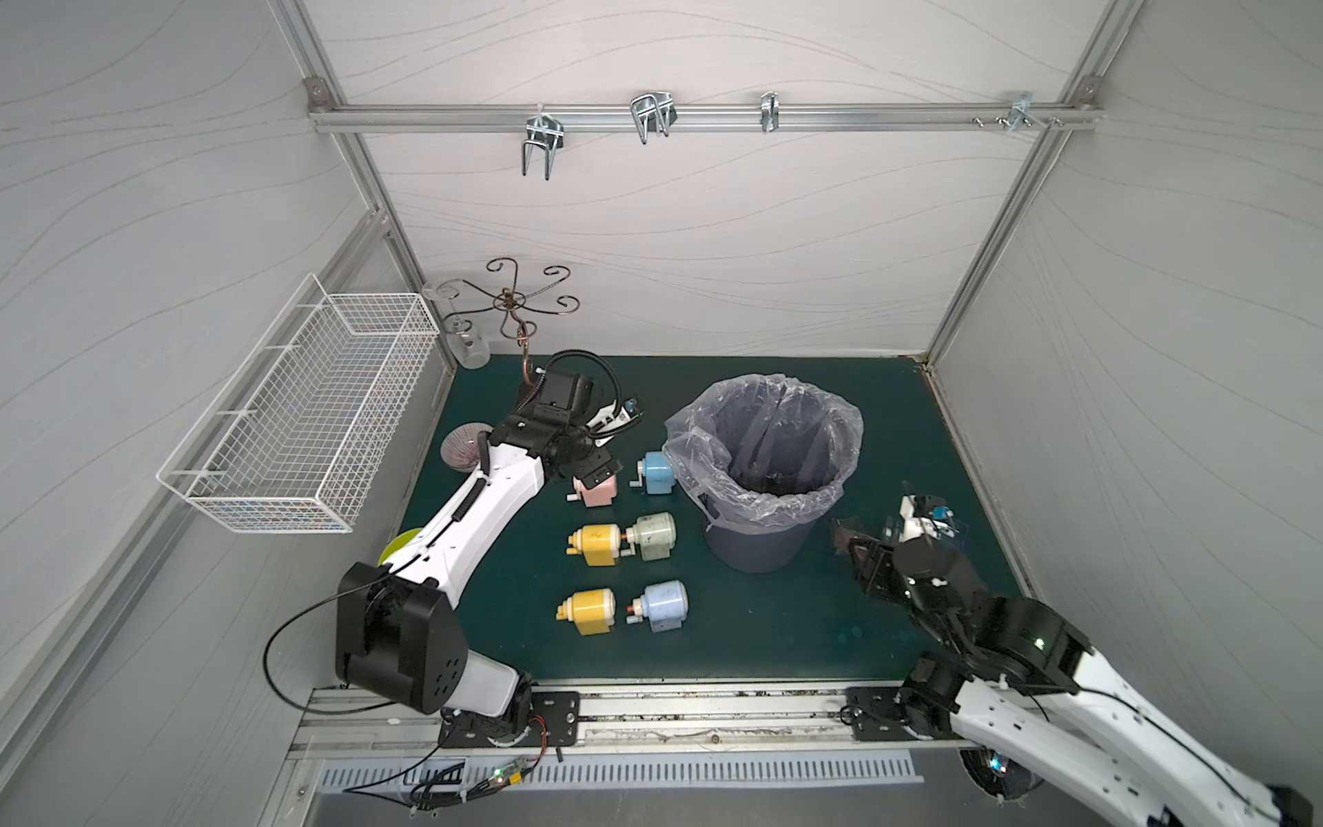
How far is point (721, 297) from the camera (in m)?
1.144
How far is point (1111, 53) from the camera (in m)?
0.760
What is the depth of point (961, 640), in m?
0.513
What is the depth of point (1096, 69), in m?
0.774
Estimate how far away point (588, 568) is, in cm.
89.9
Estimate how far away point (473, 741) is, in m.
0.728
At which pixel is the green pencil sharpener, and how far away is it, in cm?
(655, 534), 85.9 cm
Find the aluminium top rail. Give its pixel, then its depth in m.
(545, 118), 0.787 m
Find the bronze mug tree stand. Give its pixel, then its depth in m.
(516, 306), 0.889 m
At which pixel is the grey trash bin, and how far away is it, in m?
(770, 553), 0.900 m
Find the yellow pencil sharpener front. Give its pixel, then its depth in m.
(592, 611), 0.774 m
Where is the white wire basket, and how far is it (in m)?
(298, 440), 0.696 m
